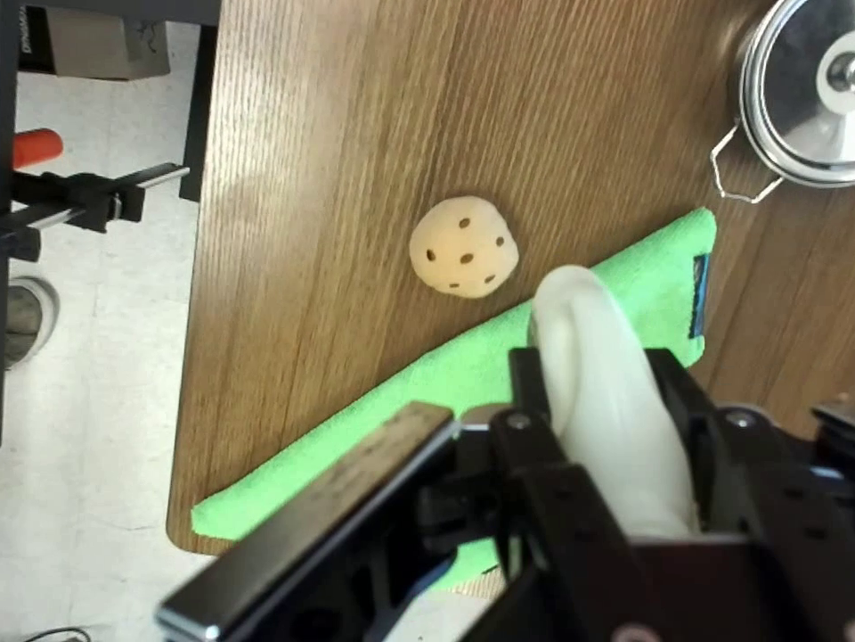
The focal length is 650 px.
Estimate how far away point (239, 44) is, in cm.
30.7
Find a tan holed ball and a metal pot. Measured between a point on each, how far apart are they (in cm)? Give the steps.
Tan holed ball: pixel (463, 246), depth ≈ 31.3 cm
Metal pot: pixel (850, 63), depth ≈ 28.9 cm
Offset in the image plane ≈ 18.9 cm
Depth offset = 31.3 - 28.9 = 2.4 cm
Total distance = sqrt(offset in the image plane^2 + depth offset^2) = sqrt(18.9^2 + 2.4^2) = 19.1 cm
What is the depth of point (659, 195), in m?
0.345
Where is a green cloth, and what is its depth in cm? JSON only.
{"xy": [455, 380], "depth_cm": 36.0}
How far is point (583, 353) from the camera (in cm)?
15.4
